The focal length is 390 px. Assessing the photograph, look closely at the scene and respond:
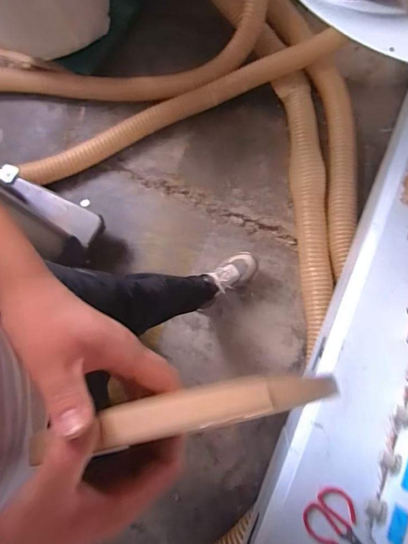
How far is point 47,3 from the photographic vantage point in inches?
55.09

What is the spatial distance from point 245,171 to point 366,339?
0.94m

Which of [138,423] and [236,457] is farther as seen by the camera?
[236,457]

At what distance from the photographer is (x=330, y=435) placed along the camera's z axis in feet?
2.45

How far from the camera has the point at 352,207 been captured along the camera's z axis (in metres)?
1.40

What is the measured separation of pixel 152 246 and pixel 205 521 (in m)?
0.97

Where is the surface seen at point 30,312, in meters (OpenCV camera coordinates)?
(-0.123, 0.030, 0.313)

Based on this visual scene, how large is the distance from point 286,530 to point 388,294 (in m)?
0.53

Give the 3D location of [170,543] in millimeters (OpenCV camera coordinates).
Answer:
(-98, 876, 1276)

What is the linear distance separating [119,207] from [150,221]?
0.439ft

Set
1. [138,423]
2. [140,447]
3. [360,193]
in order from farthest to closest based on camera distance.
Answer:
[360,193], [140,447], [138,423]

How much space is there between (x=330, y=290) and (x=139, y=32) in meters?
1.42

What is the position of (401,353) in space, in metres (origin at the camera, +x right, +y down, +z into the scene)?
(0.411, 0.170, 0.748)

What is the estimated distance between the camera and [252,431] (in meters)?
1.30

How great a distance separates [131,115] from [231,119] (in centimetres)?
38.6

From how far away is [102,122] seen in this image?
164.7cm

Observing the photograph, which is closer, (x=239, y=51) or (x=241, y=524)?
(x=241, y=524)

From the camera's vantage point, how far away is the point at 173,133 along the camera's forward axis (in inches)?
63.18

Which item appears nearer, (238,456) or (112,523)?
(112,523)

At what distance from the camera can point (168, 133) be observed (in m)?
1.60

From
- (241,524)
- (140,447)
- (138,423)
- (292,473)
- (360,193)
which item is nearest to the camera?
(138,423)

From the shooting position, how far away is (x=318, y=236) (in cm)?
139.3

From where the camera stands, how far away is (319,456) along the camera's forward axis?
0.74 m
